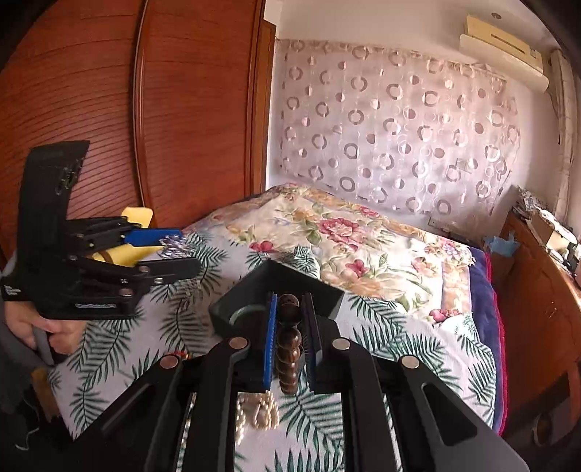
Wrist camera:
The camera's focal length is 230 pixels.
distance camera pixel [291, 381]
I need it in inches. Roughly 4.6 inches from the viewpoint.
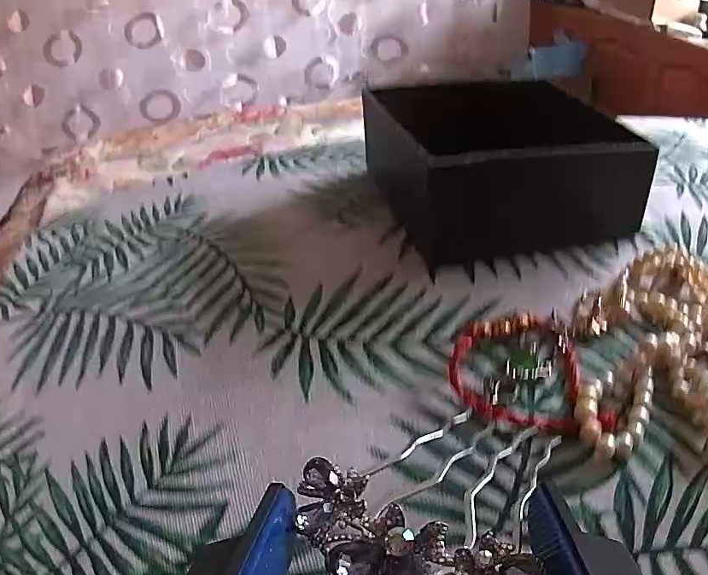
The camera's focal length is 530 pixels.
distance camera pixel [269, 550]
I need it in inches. Roughly 3.6 inches from the viewpoint.
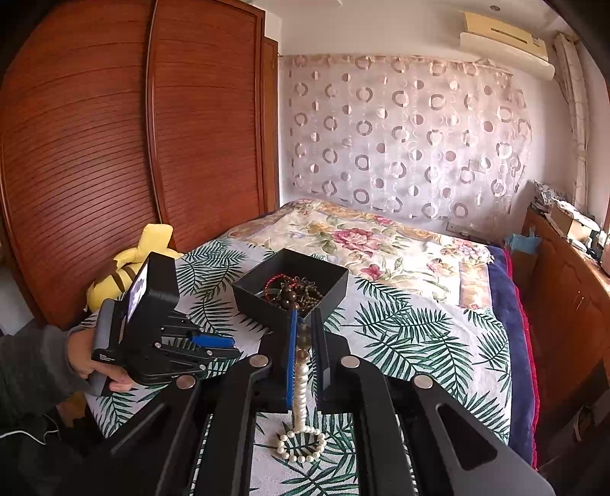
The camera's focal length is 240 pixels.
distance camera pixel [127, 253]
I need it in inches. Roughly 22.9 inches from the viewpoint.
